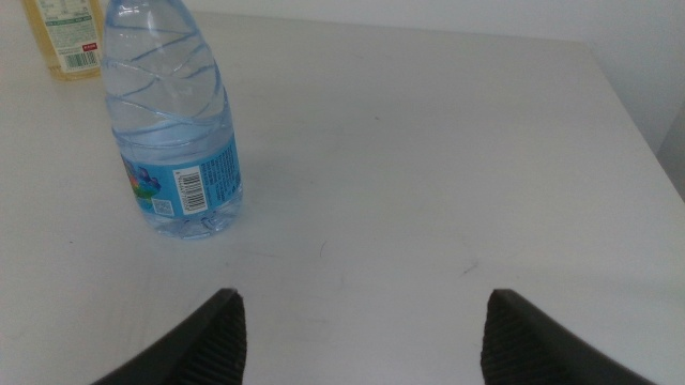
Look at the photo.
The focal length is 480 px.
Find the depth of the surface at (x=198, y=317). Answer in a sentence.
From the viewpoint of this photo, the surface at (x=198, y=317) is 9.9 cm away.

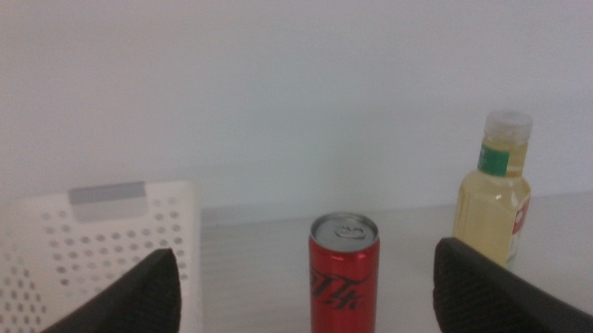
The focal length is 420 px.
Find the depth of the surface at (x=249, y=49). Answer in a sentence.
From the viewpoint of this photo, the surface at (x=249, y=49) is 50.2 cm away.

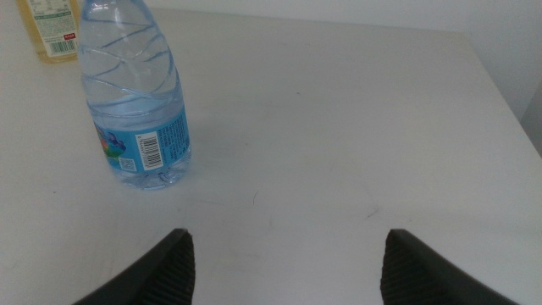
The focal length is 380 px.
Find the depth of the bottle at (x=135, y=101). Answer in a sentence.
From the viewpoint of this photo, the bottle at (x=135, y=101) is 24.7 cm away.

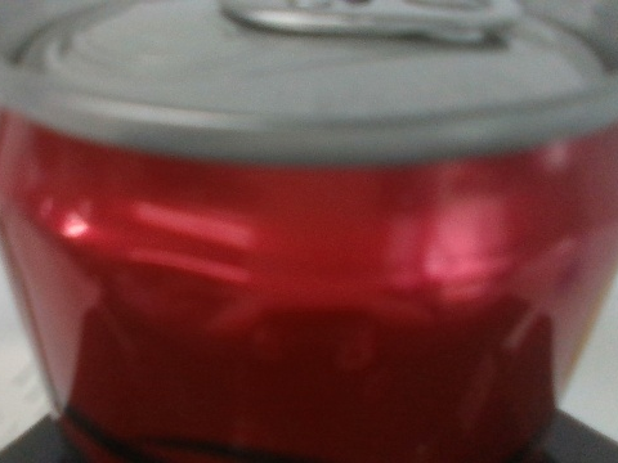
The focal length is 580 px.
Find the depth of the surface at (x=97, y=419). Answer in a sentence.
From the viewpoint of this photo, the surface at (x=97, y=419) is 8.4 cm away.

